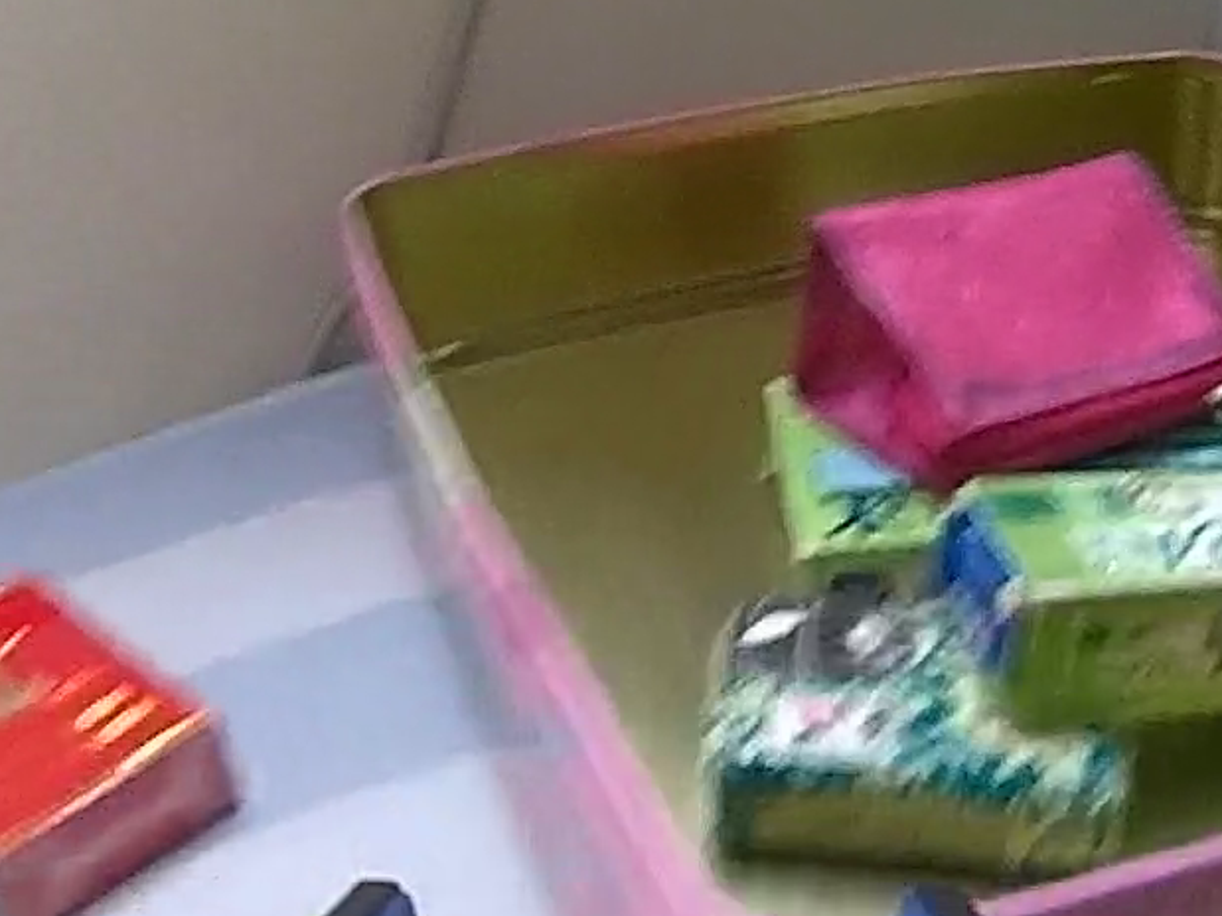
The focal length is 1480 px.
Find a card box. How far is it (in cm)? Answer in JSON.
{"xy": [34, 747], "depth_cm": 27.4}
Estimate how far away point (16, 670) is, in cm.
29.5
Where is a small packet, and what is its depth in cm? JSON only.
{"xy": [913, 757], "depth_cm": 25.4}
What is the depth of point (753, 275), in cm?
45.4
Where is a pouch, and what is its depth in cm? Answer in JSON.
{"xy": [1011, 342], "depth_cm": 31.2}
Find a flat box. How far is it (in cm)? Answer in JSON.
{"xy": [843, 500], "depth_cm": 31.8}
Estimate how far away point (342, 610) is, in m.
0.346
